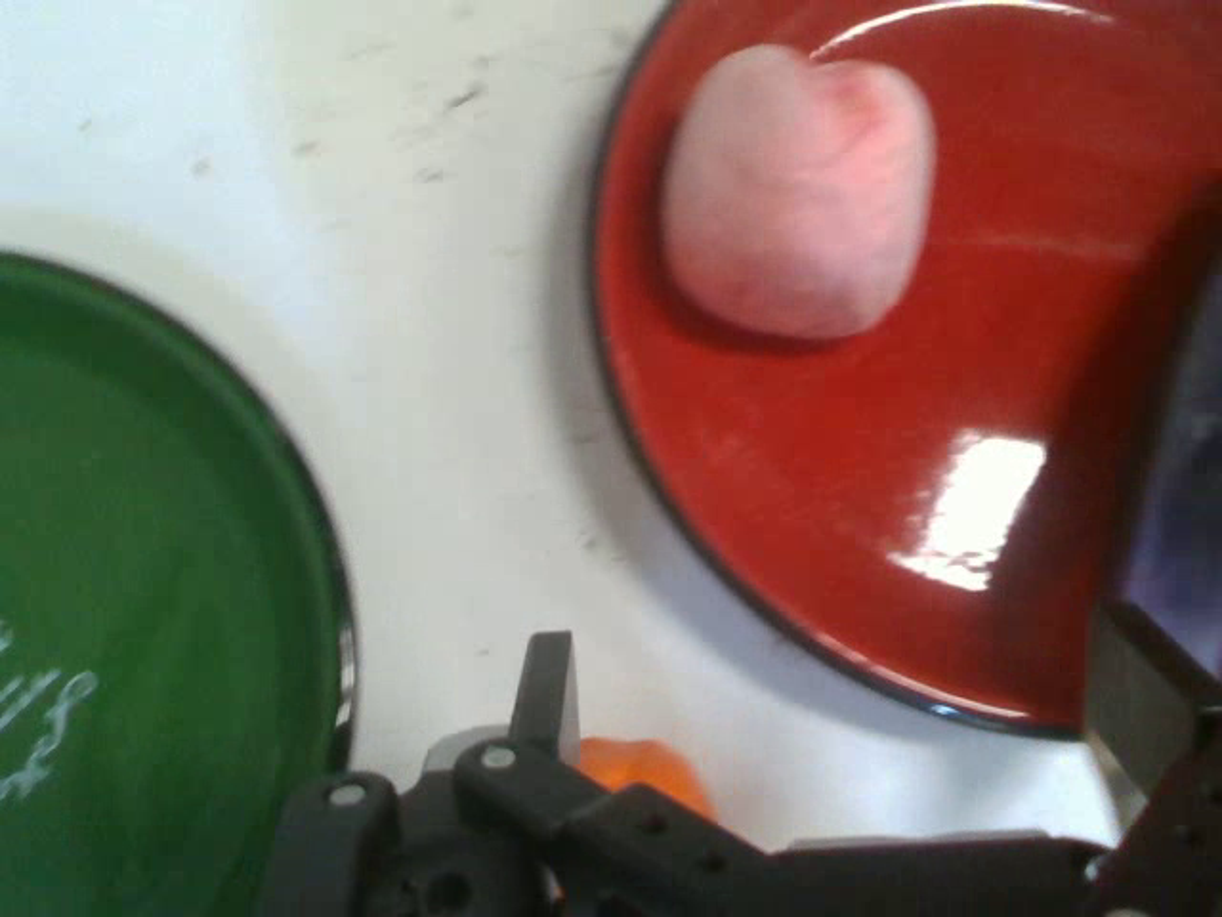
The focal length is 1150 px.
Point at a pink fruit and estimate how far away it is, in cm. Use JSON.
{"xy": [799, 186], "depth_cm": 26.2}
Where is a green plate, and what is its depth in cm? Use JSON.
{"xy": [136, 612], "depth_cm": 29.8}
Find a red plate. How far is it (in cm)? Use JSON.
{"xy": [802, 495], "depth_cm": 31.1}
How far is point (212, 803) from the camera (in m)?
0.288
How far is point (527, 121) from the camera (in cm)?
33.3
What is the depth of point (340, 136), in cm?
33.1
